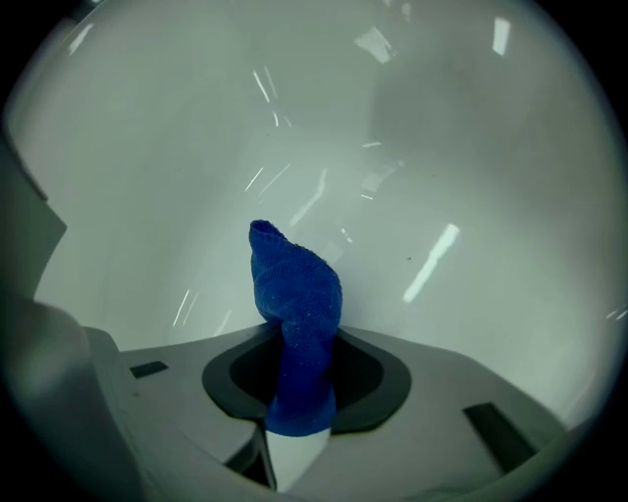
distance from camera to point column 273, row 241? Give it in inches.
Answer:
Somewhere near 3.8 in.
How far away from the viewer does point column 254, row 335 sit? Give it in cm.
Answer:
It's 7.9 cm away.
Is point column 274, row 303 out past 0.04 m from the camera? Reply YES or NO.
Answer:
YES
